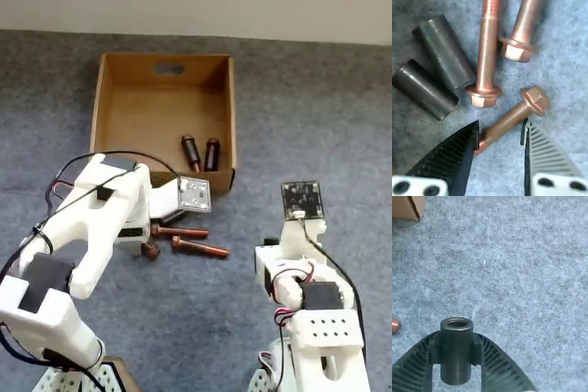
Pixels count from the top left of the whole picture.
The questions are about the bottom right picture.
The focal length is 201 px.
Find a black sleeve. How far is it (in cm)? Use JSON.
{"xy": [456, 366], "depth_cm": 11.8}
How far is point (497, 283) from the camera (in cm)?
16.8
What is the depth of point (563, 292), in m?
0.167
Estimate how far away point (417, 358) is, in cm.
10.2
